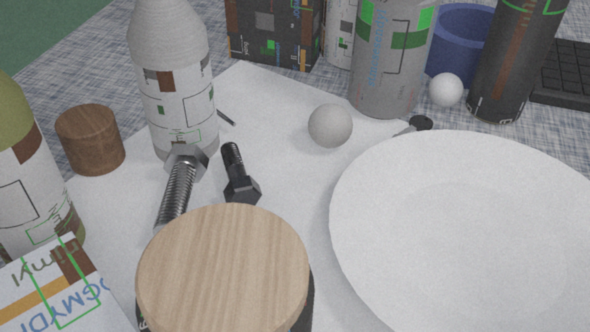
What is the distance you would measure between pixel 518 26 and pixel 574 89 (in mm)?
134

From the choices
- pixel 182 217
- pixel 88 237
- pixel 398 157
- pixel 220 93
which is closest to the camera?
pixel 182 217

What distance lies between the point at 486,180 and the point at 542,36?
0.126m

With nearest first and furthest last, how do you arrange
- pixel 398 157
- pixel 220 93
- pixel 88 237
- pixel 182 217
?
1. pixel 182 217
2. pixel 88 237
3. pixel 398 157
4. pixel 220 93

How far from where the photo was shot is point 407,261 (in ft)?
1.090

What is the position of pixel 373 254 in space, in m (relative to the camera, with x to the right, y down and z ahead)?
(0.054, 0.062, 0.328)

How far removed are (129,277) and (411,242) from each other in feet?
0.658

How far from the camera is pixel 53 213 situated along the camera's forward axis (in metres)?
0.305

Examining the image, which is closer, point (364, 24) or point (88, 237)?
point (88, 237)

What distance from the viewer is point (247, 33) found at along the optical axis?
508 mm

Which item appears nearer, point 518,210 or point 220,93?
point 518,210

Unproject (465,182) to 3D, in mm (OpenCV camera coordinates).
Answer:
(141, 14, 390)

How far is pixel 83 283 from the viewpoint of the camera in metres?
0.237

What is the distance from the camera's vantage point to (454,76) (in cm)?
45.6

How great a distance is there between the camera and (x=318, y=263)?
13.18 inches

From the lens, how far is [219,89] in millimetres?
490

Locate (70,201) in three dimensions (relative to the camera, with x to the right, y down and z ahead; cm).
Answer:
(-15.4, 2.5, 32.4)

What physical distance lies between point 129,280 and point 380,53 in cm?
26.8

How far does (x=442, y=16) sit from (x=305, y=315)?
0.414 m

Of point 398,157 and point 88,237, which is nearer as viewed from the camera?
point 88,237

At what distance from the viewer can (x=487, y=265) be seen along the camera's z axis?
1.087ft

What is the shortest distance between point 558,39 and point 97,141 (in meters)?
0.509

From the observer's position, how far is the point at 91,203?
37.3cm
